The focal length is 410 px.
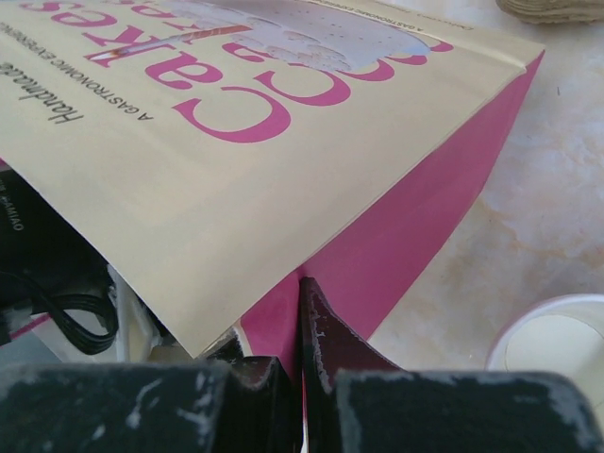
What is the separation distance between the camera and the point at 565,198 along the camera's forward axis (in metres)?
0.293

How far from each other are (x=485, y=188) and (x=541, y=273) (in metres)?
0.075

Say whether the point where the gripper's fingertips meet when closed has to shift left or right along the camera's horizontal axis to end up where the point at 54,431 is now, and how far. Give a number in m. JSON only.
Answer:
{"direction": "left", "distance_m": 0.018}

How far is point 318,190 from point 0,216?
113mm

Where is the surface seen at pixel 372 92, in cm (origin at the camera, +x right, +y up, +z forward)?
(3.3, 6.2, 18.8)

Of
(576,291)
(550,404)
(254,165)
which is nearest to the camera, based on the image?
(550,404)

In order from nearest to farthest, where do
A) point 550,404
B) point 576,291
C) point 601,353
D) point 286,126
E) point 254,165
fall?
point 550,404, point 254,165, point 286,126, point 601,353, point 576,291

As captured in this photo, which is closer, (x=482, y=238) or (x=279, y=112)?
(x=279, y=112)

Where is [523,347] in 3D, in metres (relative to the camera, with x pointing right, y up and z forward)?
(0.144, -0.079, 0.259)

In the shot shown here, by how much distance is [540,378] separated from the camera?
3.3 cm

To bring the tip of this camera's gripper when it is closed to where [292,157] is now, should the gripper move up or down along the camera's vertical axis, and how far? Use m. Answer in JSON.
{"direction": "up", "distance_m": 0.046}

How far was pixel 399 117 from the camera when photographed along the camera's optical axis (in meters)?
0.175

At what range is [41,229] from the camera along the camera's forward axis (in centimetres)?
15.1

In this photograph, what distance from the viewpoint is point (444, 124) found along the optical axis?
176mm

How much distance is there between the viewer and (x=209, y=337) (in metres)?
0.097

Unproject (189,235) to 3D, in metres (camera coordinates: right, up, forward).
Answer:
(-0.031, -0.002, 0.114)

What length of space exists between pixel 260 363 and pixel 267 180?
72 mm

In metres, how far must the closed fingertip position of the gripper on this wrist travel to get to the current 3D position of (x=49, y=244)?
0.094

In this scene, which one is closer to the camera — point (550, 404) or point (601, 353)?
point (550, 404)

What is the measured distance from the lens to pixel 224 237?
0.116 meters

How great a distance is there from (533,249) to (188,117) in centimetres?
26.4

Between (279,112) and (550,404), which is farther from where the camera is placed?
(279,112)

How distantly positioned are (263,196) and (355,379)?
99 mm

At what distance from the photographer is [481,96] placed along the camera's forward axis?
198mm

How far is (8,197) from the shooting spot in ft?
0.489

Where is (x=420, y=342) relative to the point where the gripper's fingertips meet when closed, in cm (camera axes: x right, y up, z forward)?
(9.5, -7.0, 17.2)

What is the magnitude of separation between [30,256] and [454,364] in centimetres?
28.5
